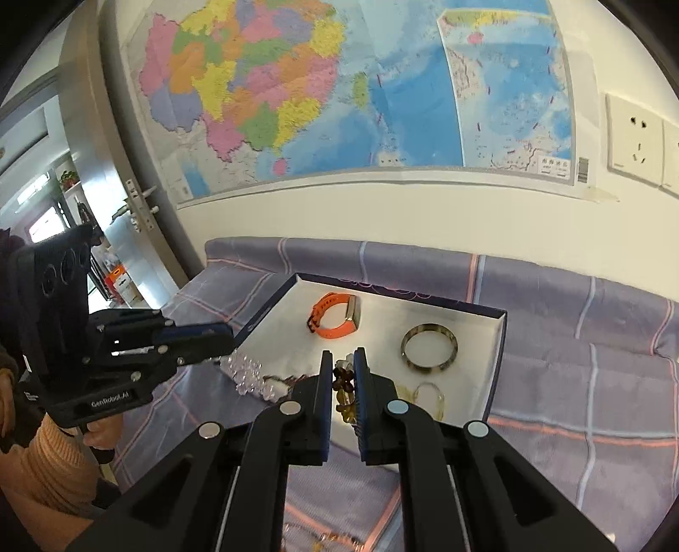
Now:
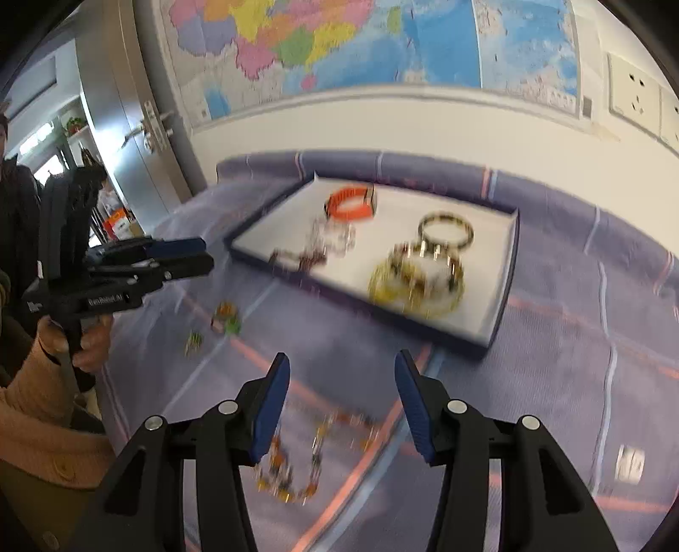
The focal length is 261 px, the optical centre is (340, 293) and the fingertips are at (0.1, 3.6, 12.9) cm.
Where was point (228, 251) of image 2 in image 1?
[219, 371]
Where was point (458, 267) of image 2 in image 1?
[439, 396]
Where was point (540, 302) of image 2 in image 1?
[521, 418]
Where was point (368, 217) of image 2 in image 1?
[351, 333]
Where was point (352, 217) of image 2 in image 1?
[336, 335]
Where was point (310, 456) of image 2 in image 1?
out of view
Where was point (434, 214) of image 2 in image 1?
[418, 328]
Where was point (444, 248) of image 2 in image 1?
[426, 369]
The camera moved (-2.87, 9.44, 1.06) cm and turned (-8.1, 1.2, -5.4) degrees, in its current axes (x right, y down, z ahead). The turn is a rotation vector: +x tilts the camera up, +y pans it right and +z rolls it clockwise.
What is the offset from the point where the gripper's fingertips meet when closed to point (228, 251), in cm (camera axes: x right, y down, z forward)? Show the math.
Same point in image 1: (219, 371)
Lens distortion: too large to triangulate
Depth ≈ 29.0 cm
Right of the camera ≈ -13.5 cm
Down from the camera ≈ -5.1 cm
From the fingertips = (right, down, depth) - fingertips = (-13.5, -5.1, 29.0) - (0.1, 3.6, 12.9) = (-13.6, -8.7, 16.1) cm
Is that point where the fingertips would close? no
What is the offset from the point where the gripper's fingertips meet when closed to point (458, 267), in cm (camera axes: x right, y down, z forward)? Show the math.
Same point in image 1: (439, 396)
Lens distortion: too large to triangulate
Depth ≈ 21.7 cm
Right of the camera ≈ 10.6 cm
Down from the camera ≈ -2.4 cm
From the fingertips = (right, down, depth) - fingertips = (10.6, -2.4, 21.7) - (0.1, 3.6, 12.9) = (10.5, -6.0, 8.8) cm
Is that point where the fingertips would close? no
